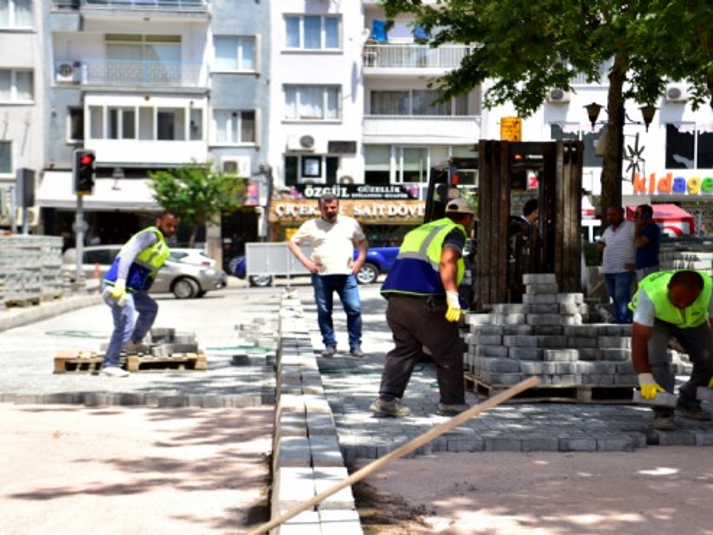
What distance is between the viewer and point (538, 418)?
8459mm

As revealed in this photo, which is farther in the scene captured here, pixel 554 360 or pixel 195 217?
pixel 195 217

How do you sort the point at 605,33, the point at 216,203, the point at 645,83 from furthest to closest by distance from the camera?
the point at 216,203
the point at 645,83
the point at 605,33

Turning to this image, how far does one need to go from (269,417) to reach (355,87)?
124 ft

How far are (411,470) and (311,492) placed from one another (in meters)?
1.40

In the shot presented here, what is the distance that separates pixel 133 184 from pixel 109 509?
40433 millimetres

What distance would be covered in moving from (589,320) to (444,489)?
5535 millimetres

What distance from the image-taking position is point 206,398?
9.89 m

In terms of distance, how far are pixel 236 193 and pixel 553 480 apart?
128 ft

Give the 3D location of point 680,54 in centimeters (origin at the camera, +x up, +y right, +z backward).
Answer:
(262, 398, -1499)

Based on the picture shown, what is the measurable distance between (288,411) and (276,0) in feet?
132

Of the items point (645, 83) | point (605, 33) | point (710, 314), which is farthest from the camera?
point (645, 83)

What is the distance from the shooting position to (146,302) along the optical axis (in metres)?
12.4

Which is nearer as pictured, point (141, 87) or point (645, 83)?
point (645, 83)

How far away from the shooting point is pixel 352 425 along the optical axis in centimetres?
801

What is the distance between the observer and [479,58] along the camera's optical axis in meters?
20.2

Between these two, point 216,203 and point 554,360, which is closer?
point 554,360

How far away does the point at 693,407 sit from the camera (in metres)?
8.40

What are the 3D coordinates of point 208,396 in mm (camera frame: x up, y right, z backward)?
(-1044, -1190, -9901)

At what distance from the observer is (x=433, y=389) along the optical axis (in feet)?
33.4

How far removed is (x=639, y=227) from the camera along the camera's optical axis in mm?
14865

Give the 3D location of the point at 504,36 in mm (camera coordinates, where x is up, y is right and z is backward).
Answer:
(3439, 2199, -18235)

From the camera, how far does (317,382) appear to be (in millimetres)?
9506
